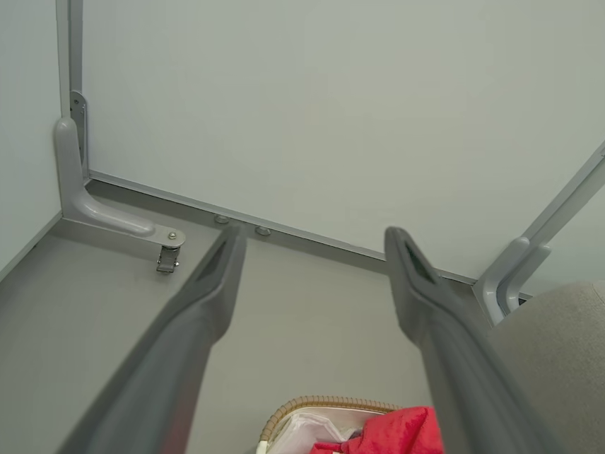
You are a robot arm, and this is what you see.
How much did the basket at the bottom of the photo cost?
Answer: The photo can't show what it cost, so I can't tell.
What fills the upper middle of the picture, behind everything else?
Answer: A plain white panel
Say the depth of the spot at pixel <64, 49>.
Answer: 501 mm.
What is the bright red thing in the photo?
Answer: It looks like a piece of crumpled red fabric.
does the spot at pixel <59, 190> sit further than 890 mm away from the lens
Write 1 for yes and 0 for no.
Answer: 0
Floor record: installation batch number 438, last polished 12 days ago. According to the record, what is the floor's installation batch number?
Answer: 438
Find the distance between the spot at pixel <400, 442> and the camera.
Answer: 358 mm.
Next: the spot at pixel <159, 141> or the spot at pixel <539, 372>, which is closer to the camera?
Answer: The spot at pixel <539, 372>.
